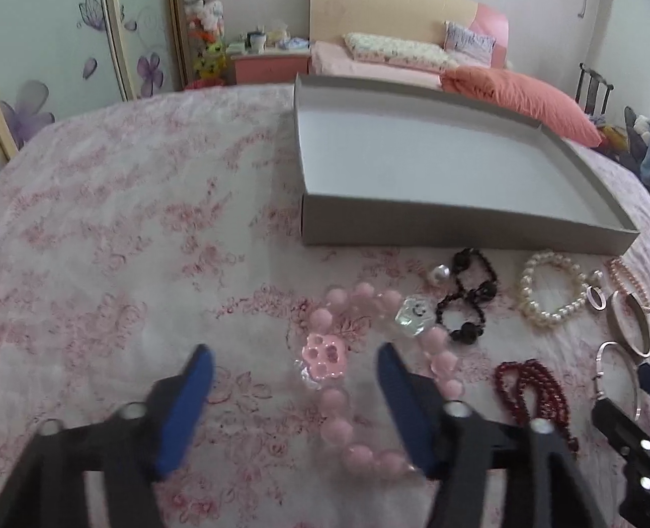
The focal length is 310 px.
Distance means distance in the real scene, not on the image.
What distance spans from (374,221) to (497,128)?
28.3 cm

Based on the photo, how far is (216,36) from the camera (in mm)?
1460

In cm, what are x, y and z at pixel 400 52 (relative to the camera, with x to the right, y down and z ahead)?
(45.6, -120.1, 142.3)

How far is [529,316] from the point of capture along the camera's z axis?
0.496ft

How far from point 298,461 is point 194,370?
0.053 metres

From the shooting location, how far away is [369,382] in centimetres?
12.5

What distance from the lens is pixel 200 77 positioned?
5.379ft

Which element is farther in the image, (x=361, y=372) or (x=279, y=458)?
(x=361, y=372)

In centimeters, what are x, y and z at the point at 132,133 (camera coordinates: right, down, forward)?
(-19.6, -13.9, 25.4)

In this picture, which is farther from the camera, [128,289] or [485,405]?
[128,289]

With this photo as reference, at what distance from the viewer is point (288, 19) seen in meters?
1.559

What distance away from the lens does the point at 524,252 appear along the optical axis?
18.4 centimetres

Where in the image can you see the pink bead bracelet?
(338,429)

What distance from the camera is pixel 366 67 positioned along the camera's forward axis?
1.364 m

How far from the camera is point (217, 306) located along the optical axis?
0.461 ft

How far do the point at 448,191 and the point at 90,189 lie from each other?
0.283 meters

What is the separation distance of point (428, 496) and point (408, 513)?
11 mm

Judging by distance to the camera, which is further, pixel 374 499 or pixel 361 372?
pixel 361 372
